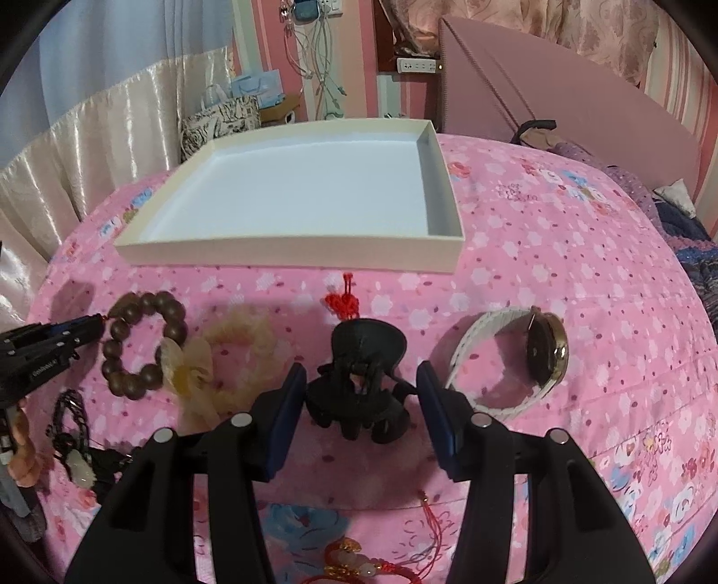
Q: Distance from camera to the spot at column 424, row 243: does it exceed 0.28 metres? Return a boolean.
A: false
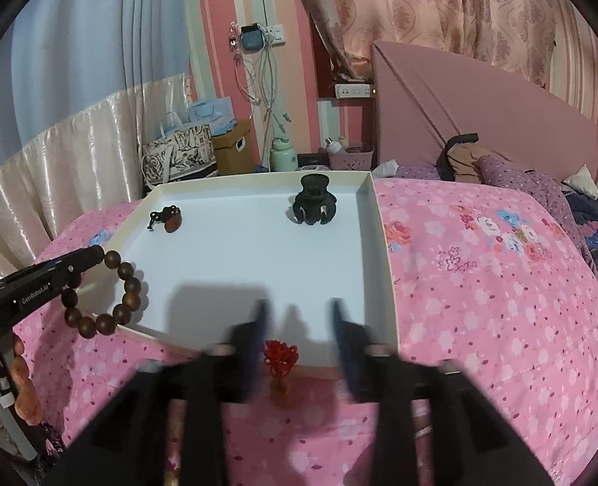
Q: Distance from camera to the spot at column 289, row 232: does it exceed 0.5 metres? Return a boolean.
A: false
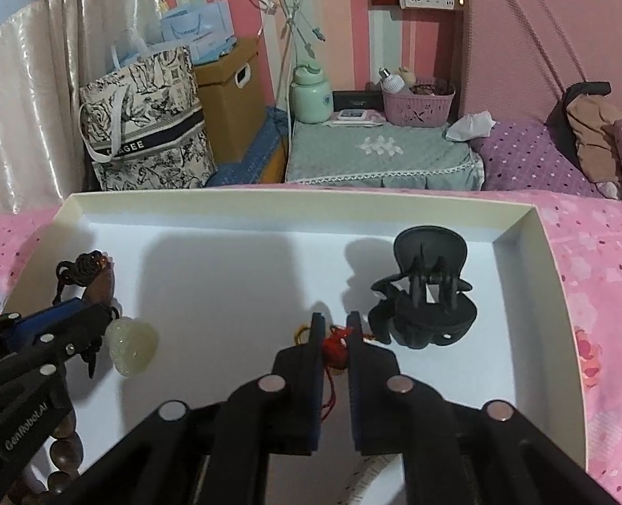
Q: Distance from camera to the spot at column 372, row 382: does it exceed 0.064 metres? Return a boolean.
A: true
